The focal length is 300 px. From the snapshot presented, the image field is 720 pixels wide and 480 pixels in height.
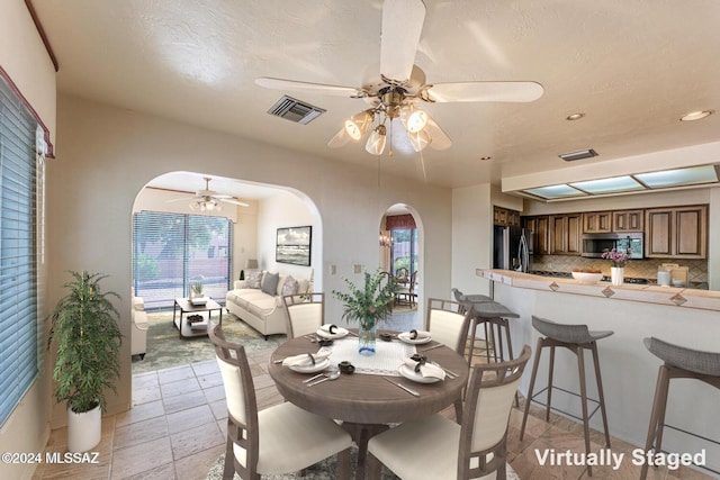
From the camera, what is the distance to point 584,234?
534 centimetres

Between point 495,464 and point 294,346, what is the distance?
1.30 metres

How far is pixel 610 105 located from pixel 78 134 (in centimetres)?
413

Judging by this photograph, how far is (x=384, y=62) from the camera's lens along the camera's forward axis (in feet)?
3.95

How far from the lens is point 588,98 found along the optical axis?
7.25ft

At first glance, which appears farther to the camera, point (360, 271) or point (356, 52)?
point (360, 271)

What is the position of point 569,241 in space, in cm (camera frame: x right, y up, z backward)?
(380, -2, -552)

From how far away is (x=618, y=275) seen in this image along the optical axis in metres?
2.95

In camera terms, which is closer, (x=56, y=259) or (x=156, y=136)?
(x=56, y=259)

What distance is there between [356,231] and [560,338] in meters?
2.63

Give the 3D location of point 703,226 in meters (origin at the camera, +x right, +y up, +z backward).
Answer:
(4.73, 0.19, -4.19)

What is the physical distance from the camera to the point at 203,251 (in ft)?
23.8

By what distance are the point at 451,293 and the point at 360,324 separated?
13.2 feet

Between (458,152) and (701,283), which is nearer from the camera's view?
(458,152)

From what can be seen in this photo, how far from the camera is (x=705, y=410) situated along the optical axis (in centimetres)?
204

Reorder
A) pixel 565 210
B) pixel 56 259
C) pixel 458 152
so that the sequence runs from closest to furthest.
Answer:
pixel 56 259 < pixel 458 152 < pixel 565 210

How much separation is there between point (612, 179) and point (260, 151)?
4.22 metres

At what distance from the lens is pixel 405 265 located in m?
8.80

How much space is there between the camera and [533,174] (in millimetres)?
4312

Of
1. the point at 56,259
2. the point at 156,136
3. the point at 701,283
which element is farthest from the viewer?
the point at 701,283

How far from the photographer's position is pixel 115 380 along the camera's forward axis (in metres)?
2.55

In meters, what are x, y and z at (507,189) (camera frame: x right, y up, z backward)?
(2.24, 0.76, -4.60)

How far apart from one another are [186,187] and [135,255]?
181 cm
